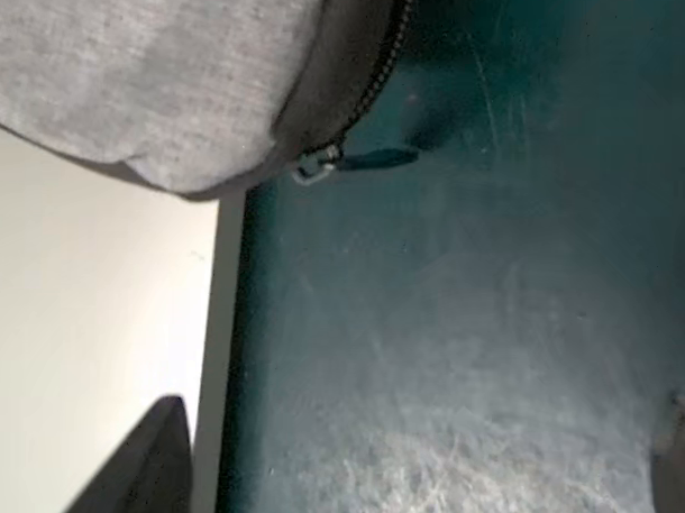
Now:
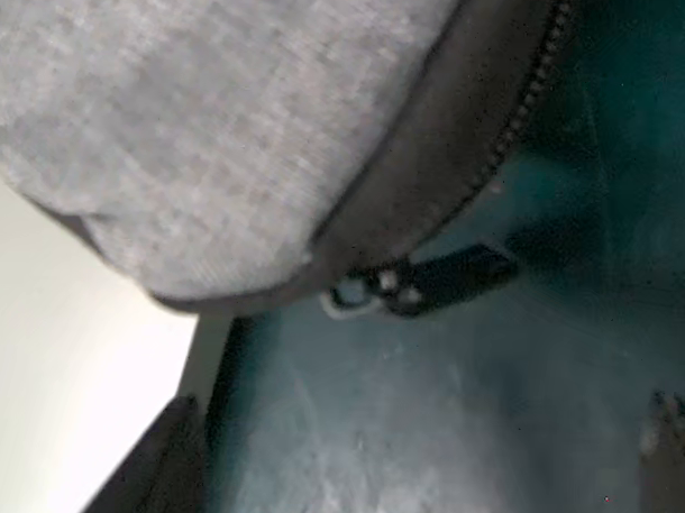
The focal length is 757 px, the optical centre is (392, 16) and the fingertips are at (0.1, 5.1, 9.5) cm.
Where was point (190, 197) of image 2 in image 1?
[192, 122]
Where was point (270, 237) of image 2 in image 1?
[246, 133]
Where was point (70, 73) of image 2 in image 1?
[99, 73]
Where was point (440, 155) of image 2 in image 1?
[344, 60]
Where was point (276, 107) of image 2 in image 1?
[233, 53]
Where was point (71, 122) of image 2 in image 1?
[106, 104]
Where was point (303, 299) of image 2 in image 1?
[278, 173]
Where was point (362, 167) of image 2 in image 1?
[295, 78]
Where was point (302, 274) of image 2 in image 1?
[272, 154]
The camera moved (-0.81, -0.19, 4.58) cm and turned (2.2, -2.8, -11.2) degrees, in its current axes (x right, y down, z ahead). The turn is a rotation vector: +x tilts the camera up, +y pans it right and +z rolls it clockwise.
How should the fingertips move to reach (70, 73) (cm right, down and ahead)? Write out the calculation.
In image 1: (99, 73)
Lens distortion: small
Without the rotation = (99, 73) rotated by (-2.2, 2.8, 11.2) degrees = (132, 47)
Parallax in x = 132 - 70 = 62 px
Pixels from centre = 132 - 392 = -260 px
Depth = (focal length × move right - pixels from centre × move ahead) / parallax = (757 × (-0.81) - (-260) × 4.58) / 62 = (-613.17 - (-1190.8)) / 62 = 577.63 / 62 = 9.3 cm
Right of the camera = (x - centre x) × depth / focal length = (70 - 392) × 9.3 / 757 = -4.0 cm
Down from the camera = (y - centre y) × depth / focal length = (73 - 16) × 9.3 / 757 = 0.7 cm
Offset = (right, down, depth) - fingertips = (-4.0, 0.7, 9.3) - (0.1, 5.1, 9.5) = (-4.1, -4.4, -0.2) cm
Would closing now pinch that exact spot? no
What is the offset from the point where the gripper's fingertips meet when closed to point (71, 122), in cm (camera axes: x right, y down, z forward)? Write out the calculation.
In image 1: (106, 104)
Lens distortion: small
Without the rotation = (106, 104) rotated by (-2.2, 2.8, 11.2) degrees = (132, 79)
Parallax in x = 132 - 71 = 61 px
Pixels from centre = 132 - 392 = -260 px
Depth = (focal length × move right - pixels from centre × move ahead) / parallax = (757 × (-0.81) - (-260) × 4.58) / 61 = (-613.17 - (-1190.8)) / 61 = 577.63 / 61 = 9.5 cm
Right of the camera = (x - centre x) × depth / focal length = (71 - 392) × 9.5 / 757 = -4.0 cm
Down from the camera = (y - centre y) × depth / focal length = (122 - 16) × 9.5 / 757 = 1.3 cm
Offset = (right, down, depth) - fingertips = (-4.0, 1.3, 9.5) - (0.1, 5.1, 9.5) = (-4.1, -3.8, 0.0) cm
Would closing now pinch that exact spot? no
